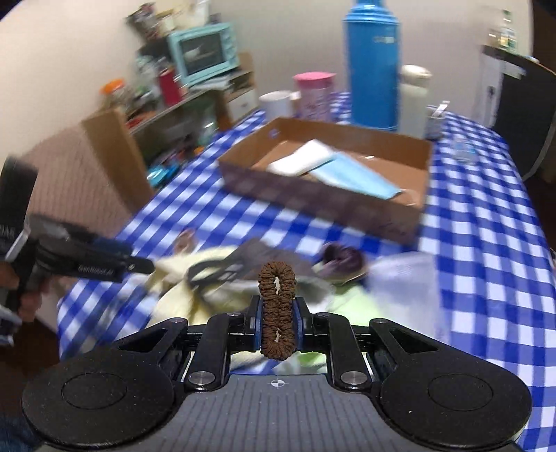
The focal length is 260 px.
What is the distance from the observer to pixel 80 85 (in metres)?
0.765

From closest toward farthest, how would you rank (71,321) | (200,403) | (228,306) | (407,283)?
1. (200,403)
2. (228,306)
3. (407,283)
4. (71,321)

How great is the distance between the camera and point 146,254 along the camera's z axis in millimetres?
385

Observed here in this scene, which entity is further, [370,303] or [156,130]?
[156,130]

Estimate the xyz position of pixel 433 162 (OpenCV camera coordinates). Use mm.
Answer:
(329, -165, 459)

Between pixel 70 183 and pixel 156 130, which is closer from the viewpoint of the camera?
pixel 70 183

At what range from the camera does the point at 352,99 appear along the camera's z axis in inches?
20.86

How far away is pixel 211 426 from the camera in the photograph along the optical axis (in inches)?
1.61

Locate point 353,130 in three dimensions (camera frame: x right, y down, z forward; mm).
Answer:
(152, -217, 466)

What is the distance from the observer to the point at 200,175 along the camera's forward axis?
528mm

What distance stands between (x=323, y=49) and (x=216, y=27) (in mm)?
568

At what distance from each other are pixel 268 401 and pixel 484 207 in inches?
19.20

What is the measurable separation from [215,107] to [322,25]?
2.294 ft

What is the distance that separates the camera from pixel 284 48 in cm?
110.2

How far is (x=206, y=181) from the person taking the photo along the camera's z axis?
0.507 m

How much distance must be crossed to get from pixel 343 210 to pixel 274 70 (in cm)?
126.7

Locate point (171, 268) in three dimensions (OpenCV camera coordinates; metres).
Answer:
(-0.124, 0.033, 0.287)

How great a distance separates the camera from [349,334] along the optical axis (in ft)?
0.256

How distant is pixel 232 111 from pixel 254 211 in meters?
1.049

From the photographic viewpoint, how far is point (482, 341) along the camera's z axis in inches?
8.35

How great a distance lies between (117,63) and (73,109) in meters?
0.324

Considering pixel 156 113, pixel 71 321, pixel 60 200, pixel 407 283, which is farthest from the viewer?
pixel 156 113

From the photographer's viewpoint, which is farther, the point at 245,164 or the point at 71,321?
the point at 245,164
